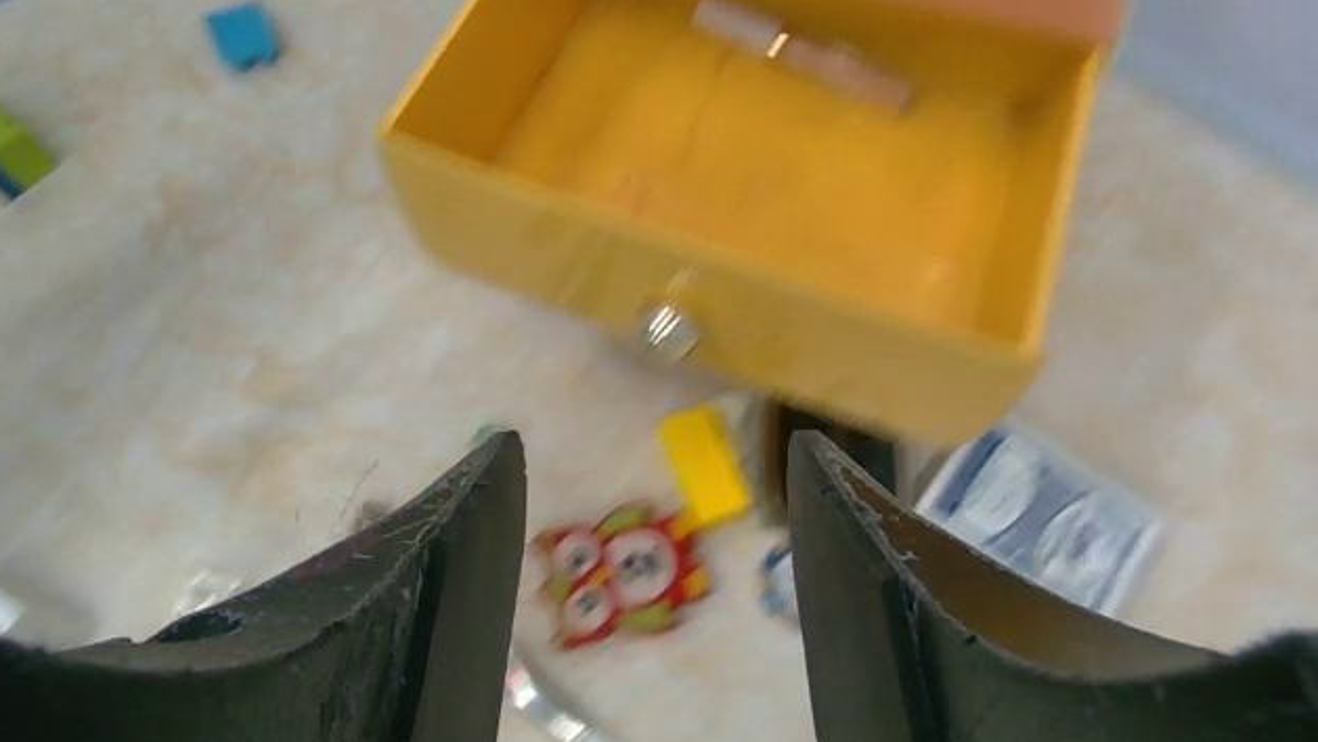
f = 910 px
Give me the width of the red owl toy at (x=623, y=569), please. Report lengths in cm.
roughly 6.4 cm
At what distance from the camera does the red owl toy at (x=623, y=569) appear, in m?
roughly 0.383 m
